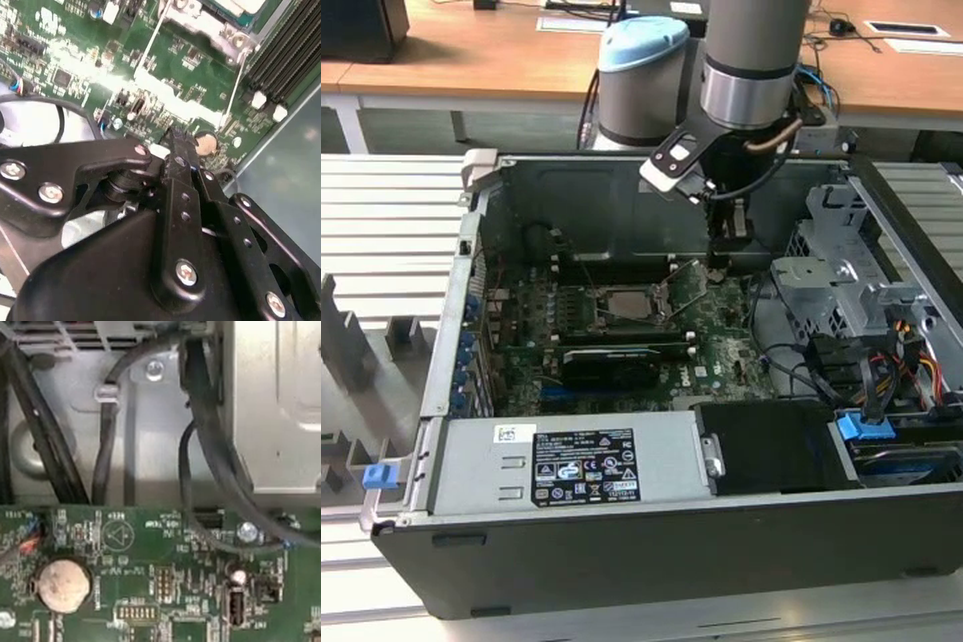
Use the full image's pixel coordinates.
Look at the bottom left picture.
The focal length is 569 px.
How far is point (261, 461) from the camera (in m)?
0.140
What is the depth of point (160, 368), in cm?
23.5
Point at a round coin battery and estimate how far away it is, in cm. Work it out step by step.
Location: (63, 582)
Edge pixels: (45, 606), (79, 565)
Size in the image = sqrt((79 - 45)^2 + (606 - 565)^2) = 53 px
True size: about 2.0 cm
Depth = focal length * true size / size in the image = 569 * 2.0 / 53 = 21.5 cm
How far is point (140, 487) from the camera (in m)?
0.236
